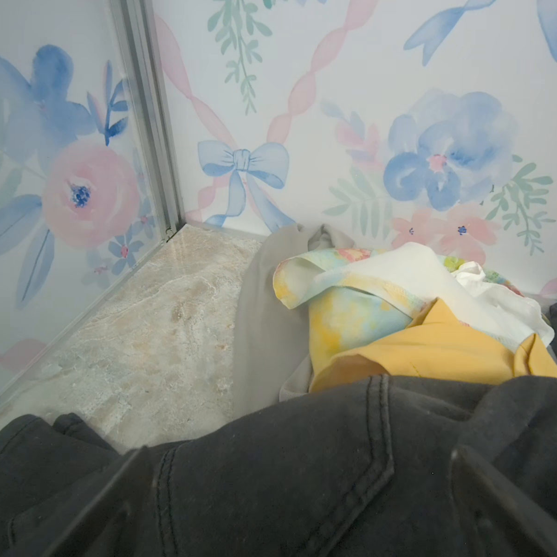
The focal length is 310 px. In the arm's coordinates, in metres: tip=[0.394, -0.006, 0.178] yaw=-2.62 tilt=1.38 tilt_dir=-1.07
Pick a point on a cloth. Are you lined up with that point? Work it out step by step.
Cloth: at (438, 349)
Spot straight below the gripper: (287, 530)
Error right in the picture ~ 0.090 m
Error up in the picture ~ 0.083 m
Picture right, in the arm's axes = (cos(yaw), sin(yaw)) = (cos(-2.62), sin(-2.62)) = (-0.867, -0.498)
Picture up, in the arm's axes = (-sin(yaw), cos(yaw)) = (0.498, -0.867)
Move = error right * picture right + error up * picture up = 0.090 * (-0.867, -0.498) + 0.083 * (0.498, -0.867) = (-0.037, -0.117) m
Goal = tip + move = (0.394, -0.006) + (-0.037, -0.117) = (0.357, -0.123) m
Distance to move = sqrt((-0.037)**2 + (-0.117)**2) = 0.123 m
Lined up (within 0.02 m)? 0.123 >= 0.02, so no
